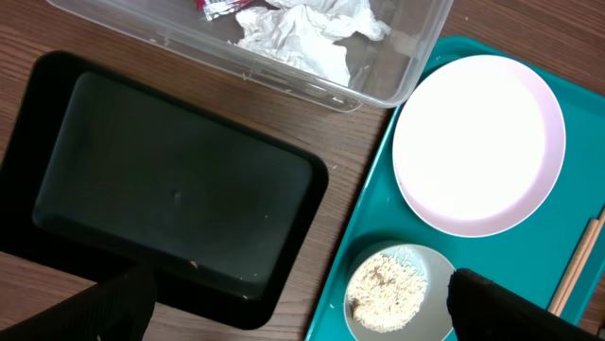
Prompt: Were the black tray located at [146, 183] exchanged with an item placed at the very middle of the picture, in which direction, left or right, would the item be carried? Return JSON.
Response: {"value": "left"}

Prompt: For a grab at the centre of this view, which way should the robot correct to get the round pale pink-white plate located at [479, 137], left or right? Return JSON.
Response: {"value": "right"}

